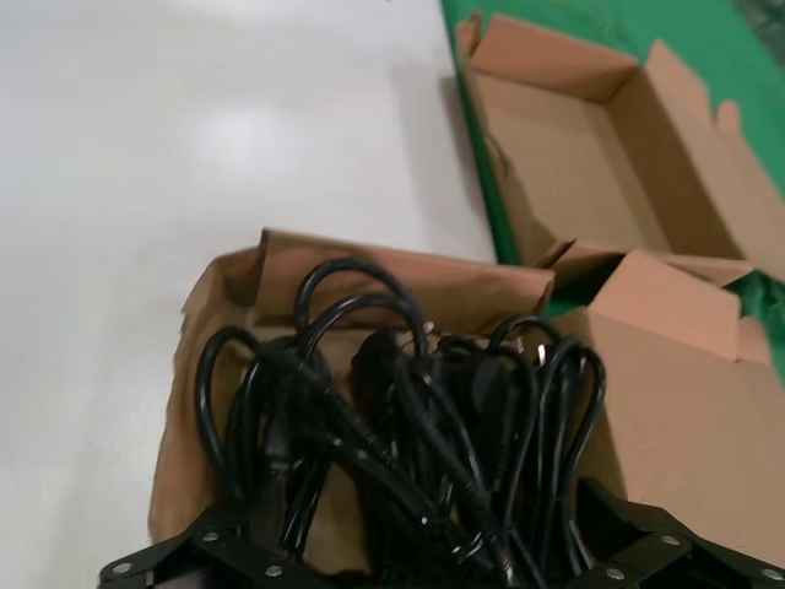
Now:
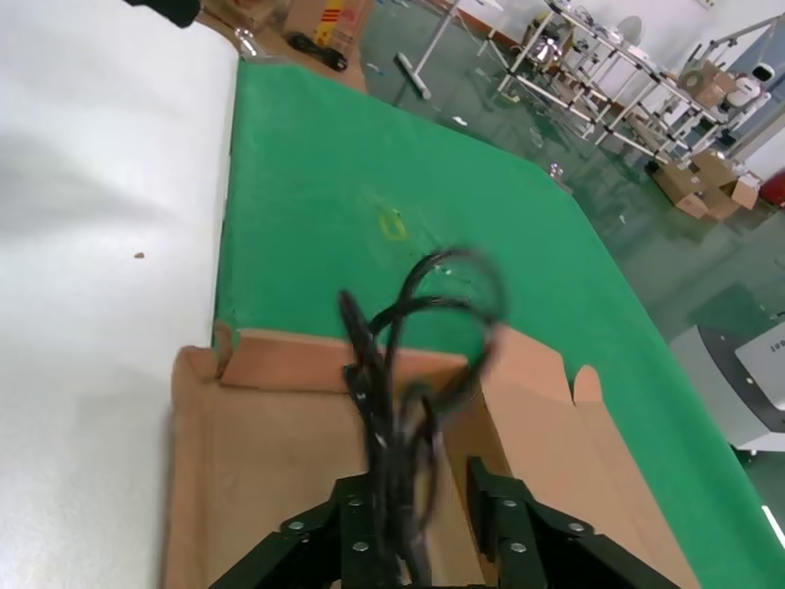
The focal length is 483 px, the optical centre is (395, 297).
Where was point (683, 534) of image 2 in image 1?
out of view
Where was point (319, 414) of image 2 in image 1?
[530, 96]
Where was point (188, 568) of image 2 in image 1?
[491, 124]
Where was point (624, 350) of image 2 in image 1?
[764, 105]
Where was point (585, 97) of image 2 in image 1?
out of view
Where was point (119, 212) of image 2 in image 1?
out of view
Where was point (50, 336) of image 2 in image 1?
[362, 34]
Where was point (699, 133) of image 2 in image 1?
out of view
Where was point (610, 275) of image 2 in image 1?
[753, 50]
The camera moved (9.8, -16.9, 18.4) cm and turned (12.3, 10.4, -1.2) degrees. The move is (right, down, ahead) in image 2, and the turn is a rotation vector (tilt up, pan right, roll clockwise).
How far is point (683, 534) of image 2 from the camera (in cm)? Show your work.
Same point in image 1: out of view, so can't triangulate
Depth ≈ 44.0 cm
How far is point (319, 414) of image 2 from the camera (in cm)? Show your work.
Same point in image 1: (530, 96)
Lens distortion: small
Without the rotation = (530, 96) rotated by (-12.3, -10.4, 1.2) degrees = (436, 216)
Disparity in y = 216 - 414 = -198 px
Pixels from centre = 216 - 297 = -81 px
Depth = (focal length * move down - pixels from centre * move ahead) / disparity = (483 * (-16.9) - (-81) * 18.4) / (-198) = (-8162.7 - (-1490.4)) / (-198) = -6672.3 / (-198) = 33.7 cm
